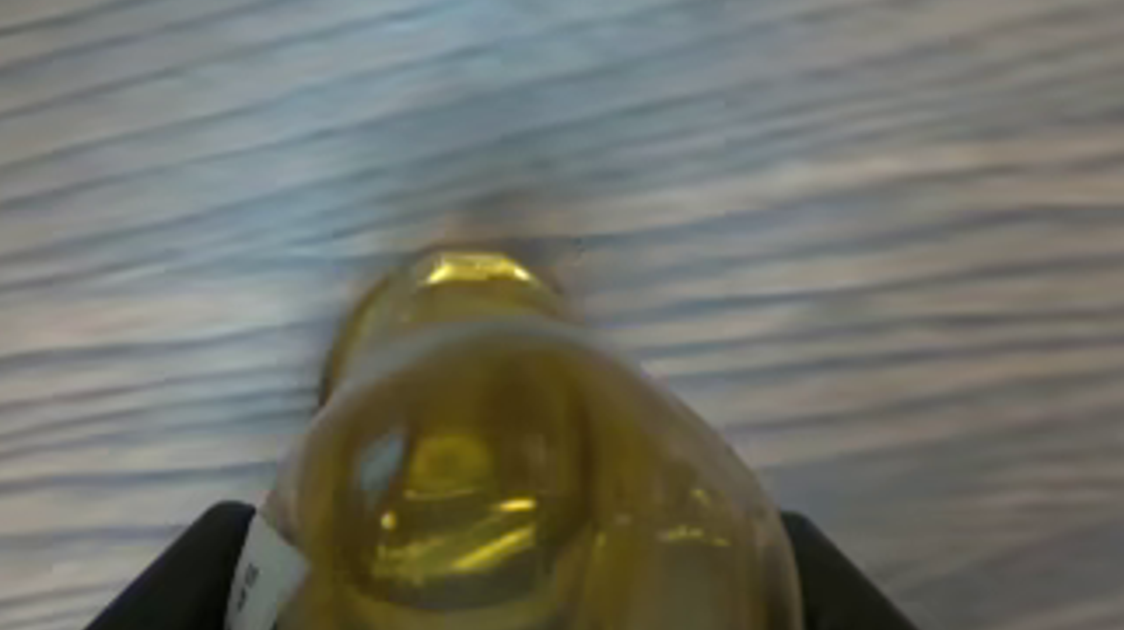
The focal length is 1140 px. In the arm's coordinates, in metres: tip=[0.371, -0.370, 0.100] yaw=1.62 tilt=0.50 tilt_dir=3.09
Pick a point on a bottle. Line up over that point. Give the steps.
Bottle: at (519, 617)
Where the gripper would land: (492, 572)
Offset right in the picture ~ 0.001 m
Offset up in the picture ~ 0.002 m
Picture right, in the arm's axes = (cos(yaw), sin(yaw)) = (cos(1.62), sin(1.62)) = (-0.049, 0.999)
Picture up, in the arm's axes = (-sin(yaw), cos(yaw)) = (-0.999, -0.049)
Move = offset right * picture right + offset up * picture up = 0.001 * (-0.049, 0.999) + 0.002 * (-0.999, -0.049) = (-0.002, 0.001) m
New position = tip + move = (0.371, -0.370) + (-0.002, 0.001) = (0.369, -0.369) m
Length of the move = sqrt((-0.002)**2 + 0.001**2) = 0.002 m
Lined up before the move (within 0.02 m)? 0.002 < 0.02, so yes
